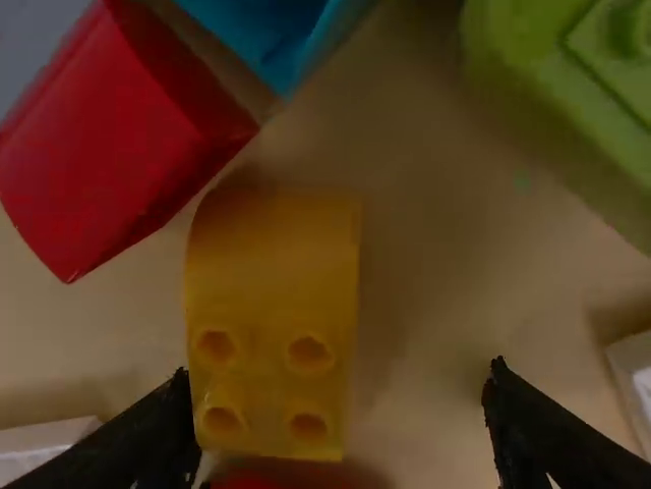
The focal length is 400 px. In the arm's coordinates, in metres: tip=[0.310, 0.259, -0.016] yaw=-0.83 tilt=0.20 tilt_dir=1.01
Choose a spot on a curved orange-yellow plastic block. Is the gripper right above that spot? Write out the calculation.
Curved orange-yellow plastic block: pixel (272, 267)
Spot straight below the gripper: (336, 392)
Error right in the picture ≈ -0.011 m
Error up in the picture ≈ 0.036 m
Picture right, in the arm's axes = (cos(yaw), sin(yaw)) = (cos(-0.83), sin(-0.83)) = (0.675, -0.738)
Picture up, in the arm's axes = (-sin(yaw), cos(yaw)) = (0.738, 0.675)
Move = error right × picture right + error up × picture up = -0.011 × (0.675, -0.738) + 0.036 × (0.738, 0.675) = (0.019, 0.032) m
Goal = tip + move = (0.310, 0.259) + (0.019, 0.032) = (0.329, 0.291) m
Length of the move = √(0.019² + 0.032²) = 0.037 m
Lined up (within 0.02 m)? 0.037 ≥ 0.02, so no
